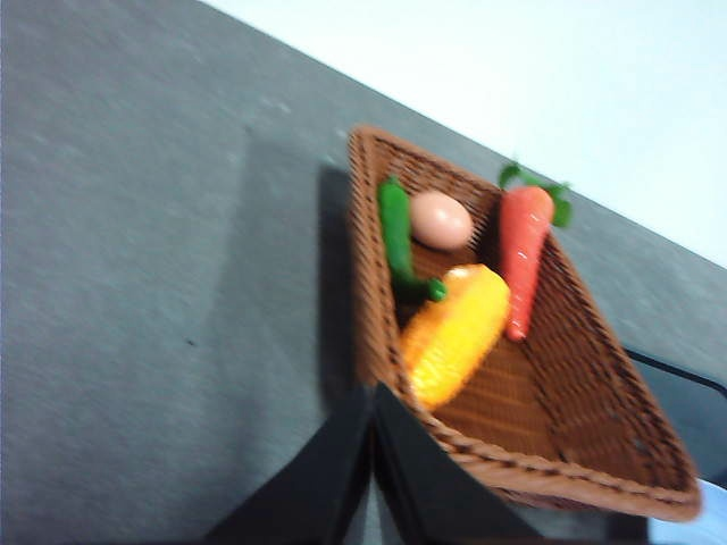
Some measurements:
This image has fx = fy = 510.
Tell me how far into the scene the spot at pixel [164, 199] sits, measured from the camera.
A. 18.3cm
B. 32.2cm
B. 32.2cm
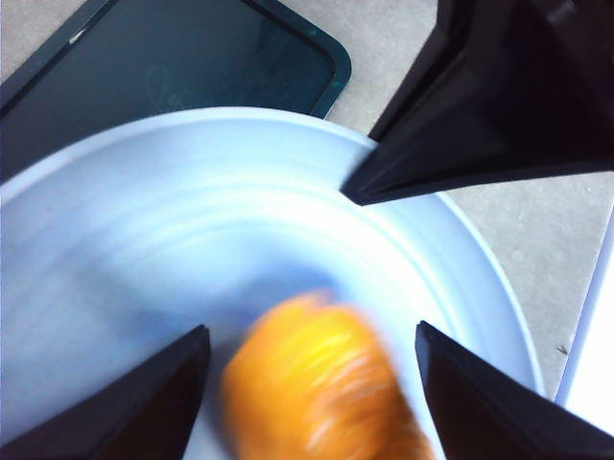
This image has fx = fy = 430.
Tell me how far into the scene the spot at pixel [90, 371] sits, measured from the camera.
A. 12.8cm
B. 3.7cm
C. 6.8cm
A. 12.8cm
